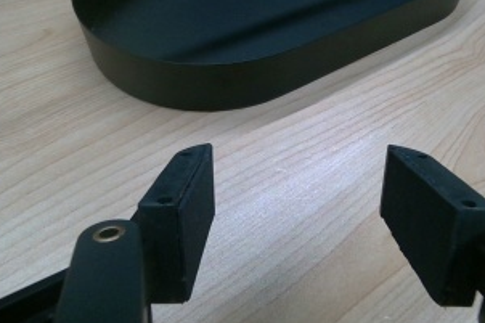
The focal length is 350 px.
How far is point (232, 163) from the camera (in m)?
0.16
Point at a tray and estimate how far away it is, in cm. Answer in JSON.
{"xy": [214, 34], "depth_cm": 22.0}
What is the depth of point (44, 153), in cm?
16.1
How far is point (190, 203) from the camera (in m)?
0.08
